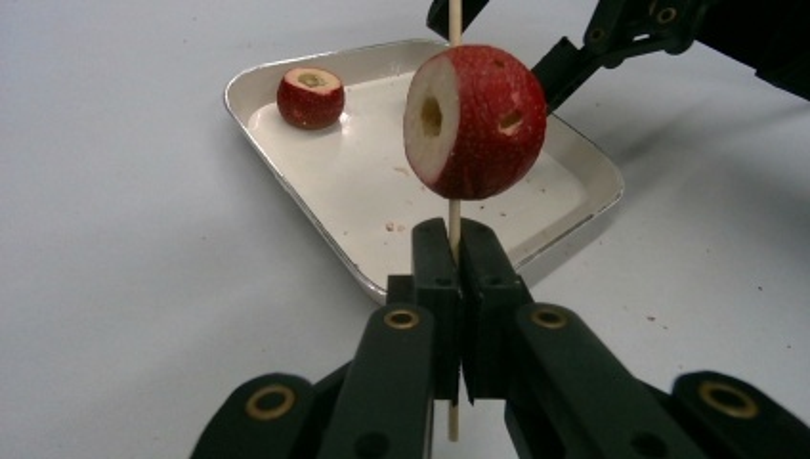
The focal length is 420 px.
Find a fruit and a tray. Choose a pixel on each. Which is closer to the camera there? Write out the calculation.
Fruit: at (474, 125), depth ≈ 7.1 cm
Tray: at (339, 167), depth ≈ 18.5 cm
Comparison: 7.1 < 18.5
Closer: fruit
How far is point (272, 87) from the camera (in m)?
0.202
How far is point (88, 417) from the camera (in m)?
0.107
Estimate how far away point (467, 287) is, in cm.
8.2
